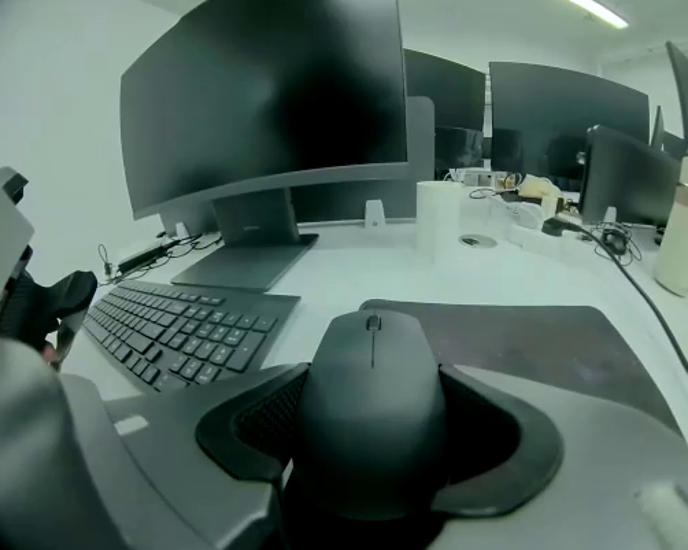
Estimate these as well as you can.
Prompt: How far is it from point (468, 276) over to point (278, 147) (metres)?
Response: approx 0.268 metres

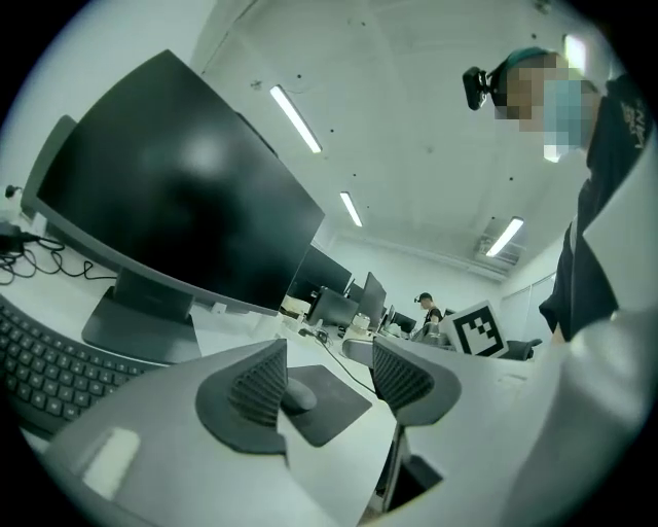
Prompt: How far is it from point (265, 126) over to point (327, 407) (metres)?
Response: approx 4.149 metres

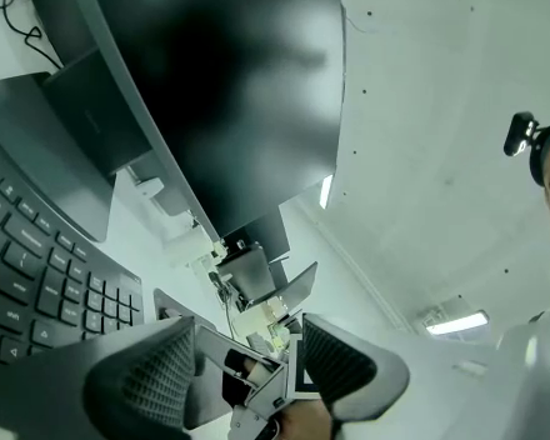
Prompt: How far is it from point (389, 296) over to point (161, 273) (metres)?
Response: approx 4.955 metres

